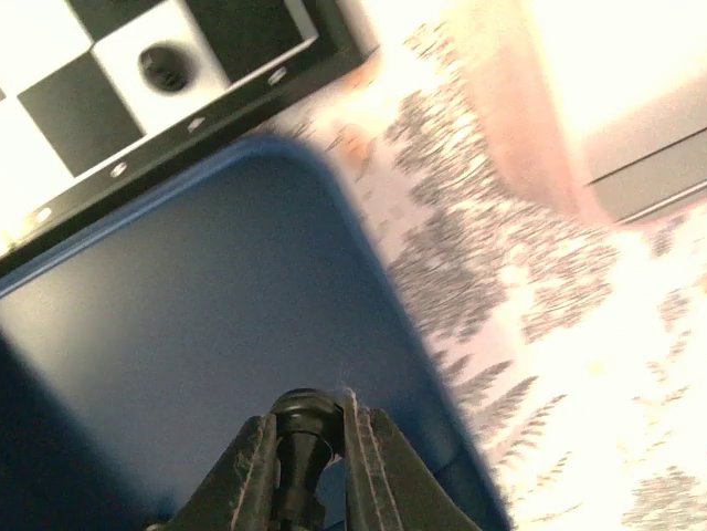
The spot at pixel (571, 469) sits 26.0 centimetres from the camera.
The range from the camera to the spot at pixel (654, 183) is 21.5 centimetres.
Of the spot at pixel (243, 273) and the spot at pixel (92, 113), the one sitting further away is the spot at pixel (243, 273).
